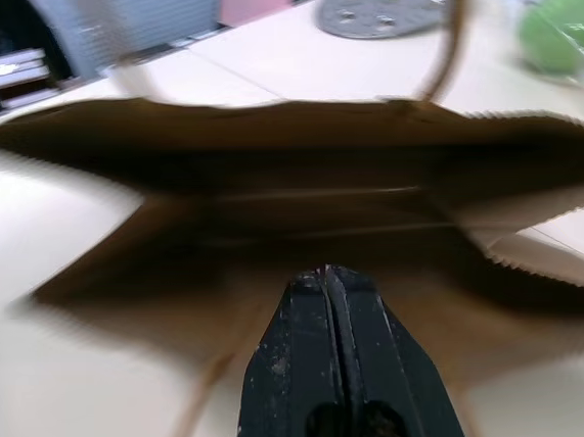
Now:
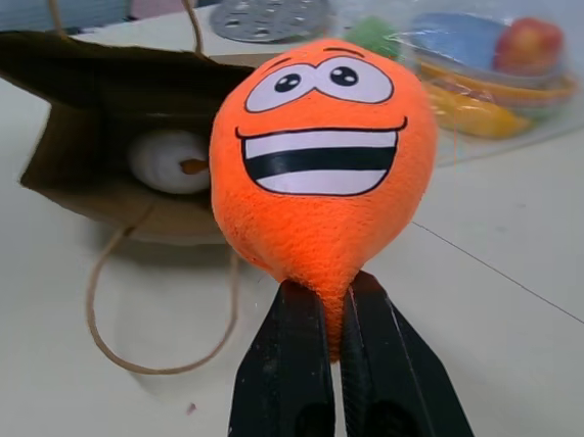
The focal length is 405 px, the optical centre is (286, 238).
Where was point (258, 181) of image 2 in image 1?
moved
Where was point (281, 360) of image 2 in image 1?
on the gripper
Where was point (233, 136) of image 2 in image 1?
moved
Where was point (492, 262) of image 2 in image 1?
out of view
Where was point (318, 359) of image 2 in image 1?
on the gripper
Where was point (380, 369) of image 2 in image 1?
on the gripper
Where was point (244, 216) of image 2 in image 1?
moved
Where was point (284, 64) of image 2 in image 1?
moved
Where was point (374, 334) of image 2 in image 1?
on the gripper
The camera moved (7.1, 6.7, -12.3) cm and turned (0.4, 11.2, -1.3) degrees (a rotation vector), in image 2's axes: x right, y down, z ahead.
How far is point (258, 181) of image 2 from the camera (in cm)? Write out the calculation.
In image 1: it moved, so can't triangulate
Estimated depth ≈ 10.2 cm
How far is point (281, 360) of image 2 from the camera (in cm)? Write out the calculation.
In image 1: it moves with the camera, so can't triangulate
Estimated depth ≈ 6.6 cm
